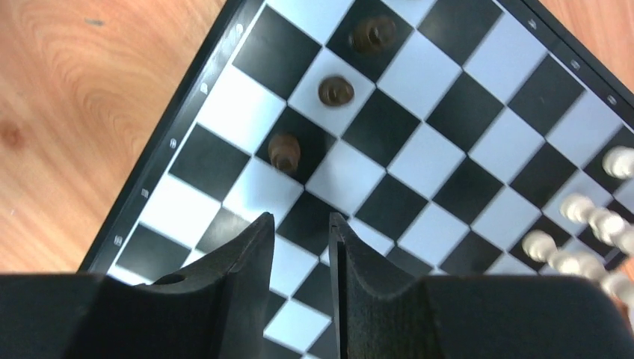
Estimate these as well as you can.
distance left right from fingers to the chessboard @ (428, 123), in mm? Right by 65 mm.
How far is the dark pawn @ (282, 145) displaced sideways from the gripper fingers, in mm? Left by 8 mm.
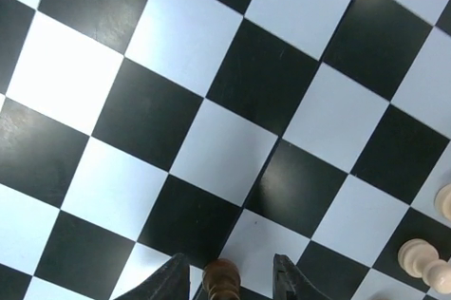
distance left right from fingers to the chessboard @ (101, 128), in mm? Left by 48 mm.
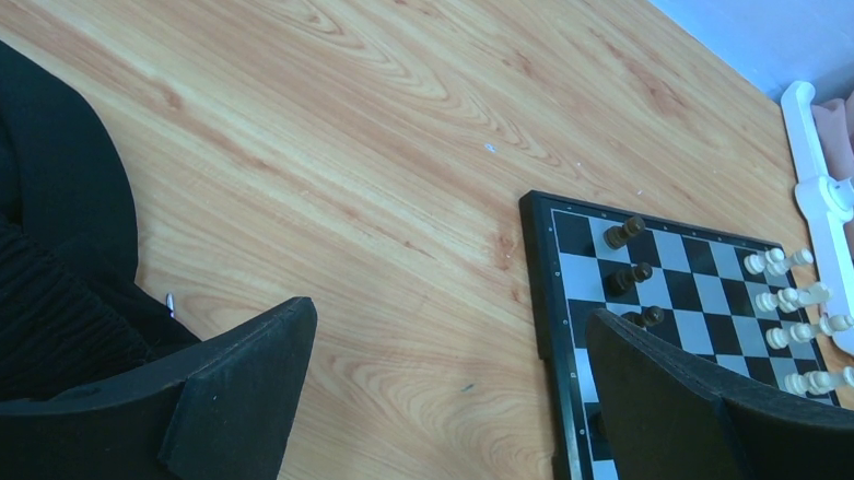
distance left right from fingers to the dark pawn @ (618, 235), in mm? Right by 113 mm.
